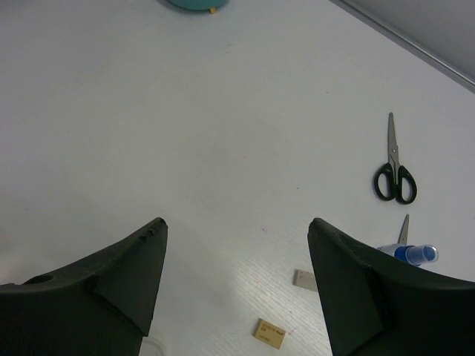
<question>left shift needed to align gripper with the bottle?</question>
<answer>no</answer>
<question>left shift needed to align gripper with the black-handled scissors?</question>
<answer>no</answer>
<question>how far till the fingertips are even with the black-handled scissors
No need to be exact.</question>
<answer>around 22 cm</answer>
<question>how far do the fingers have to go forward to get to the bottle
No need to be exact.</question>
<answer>around 5 cm</answer>
